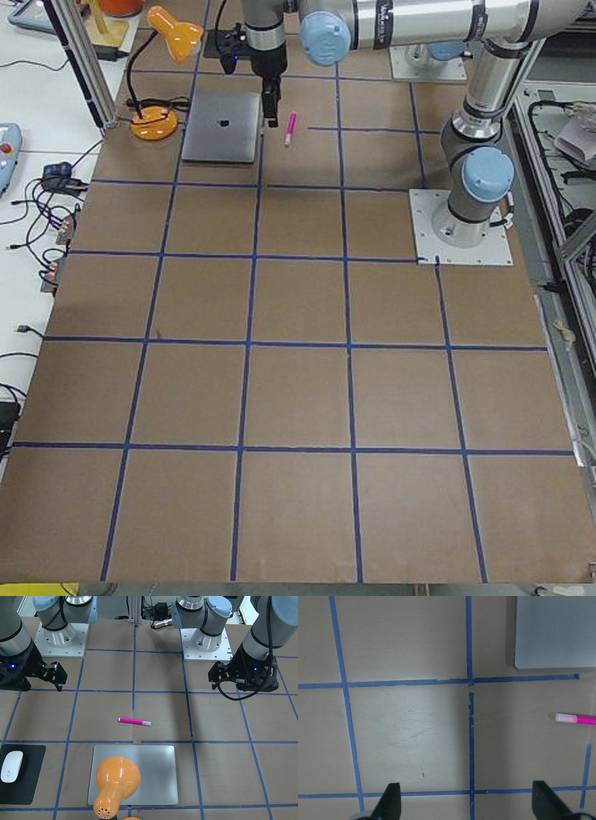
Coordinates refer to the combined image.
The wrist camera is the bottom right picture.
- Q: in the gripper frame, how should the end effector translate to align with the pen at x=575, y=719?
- The end effector points straight at the pen at x=575, y=719 after shifting 23.3 centimeters to the right and 0.7 centimeters up.
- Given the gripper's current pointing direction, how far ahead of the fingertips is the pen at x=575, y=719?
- The approach-axis offset between the TCP and the pen at x=575, y=719 is 26.4 centimeters.
